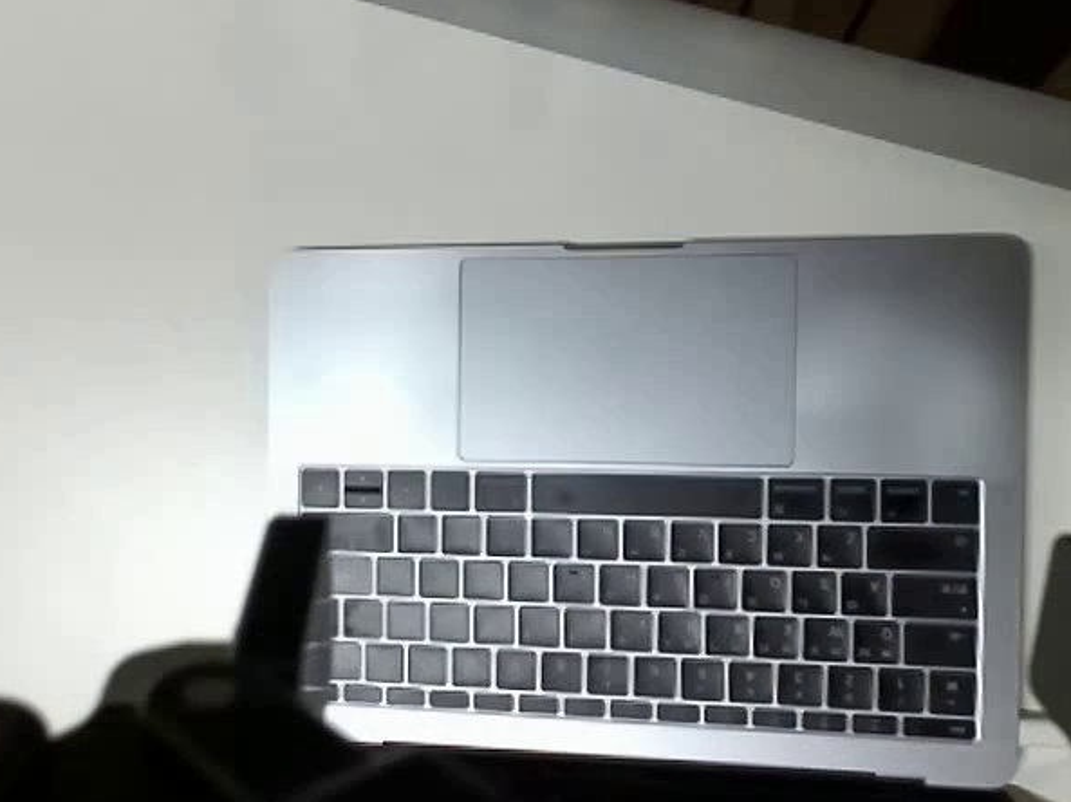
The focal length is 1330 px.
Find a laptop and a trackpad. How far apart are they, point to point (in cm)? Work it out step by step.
Laptop: at (649, 457), depth: about 54.0 cm
Trackpad: at (625, 349), depth: about 54.3 cm
Gap across the image: about 4.5 cm
Depth gap = 54.3 - 54.0 = 0.3 cm
Total distance = sqrt(gap across the image^2 + depth gap^2) = sqrt(4.5^2 + 0.3^2) = 4.5 cm
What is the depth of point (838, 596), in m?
0.523
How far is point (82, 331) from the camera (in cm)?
60.2
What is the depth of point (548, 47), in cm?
55.5
